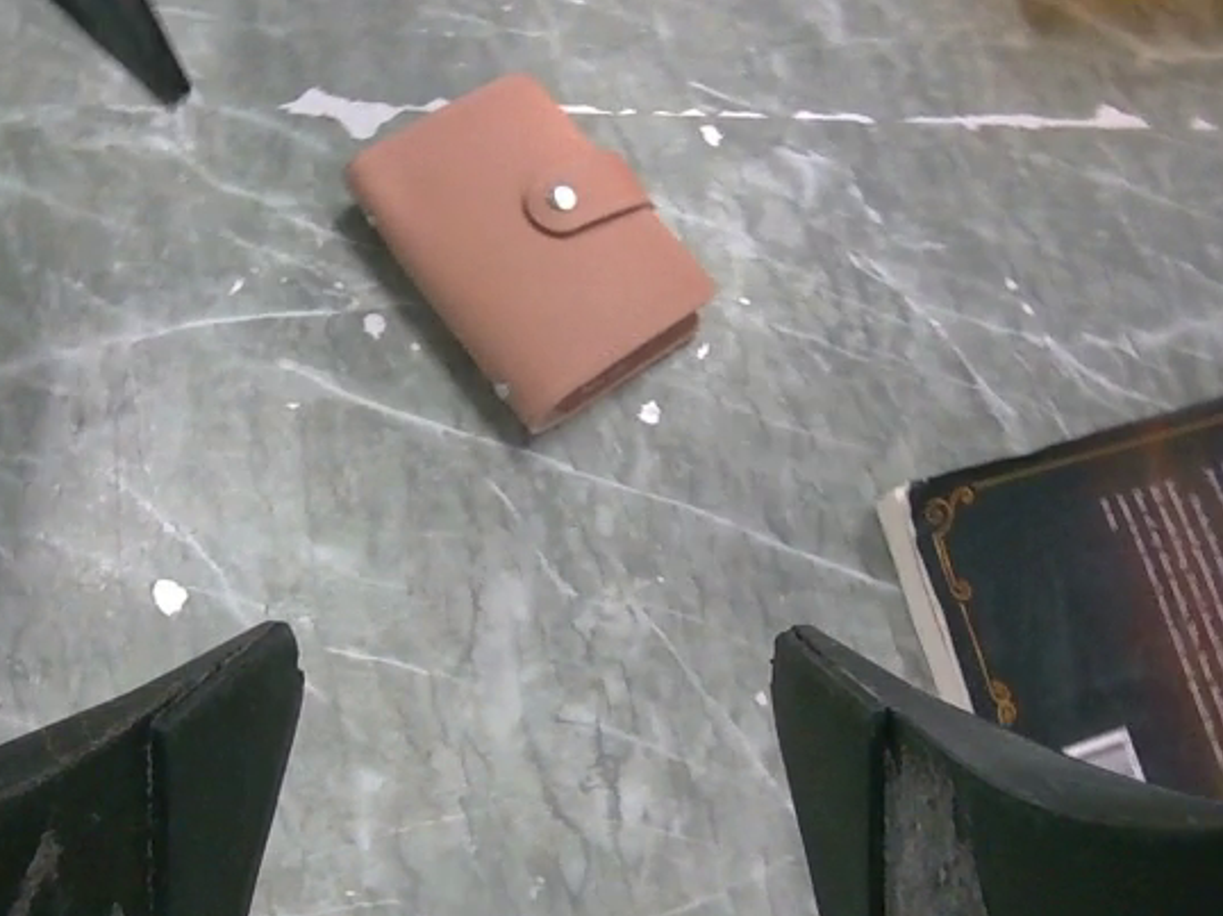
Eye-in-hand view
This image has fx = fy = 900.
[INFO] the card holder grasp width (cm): 8.0
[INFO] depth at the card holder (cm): 28.2
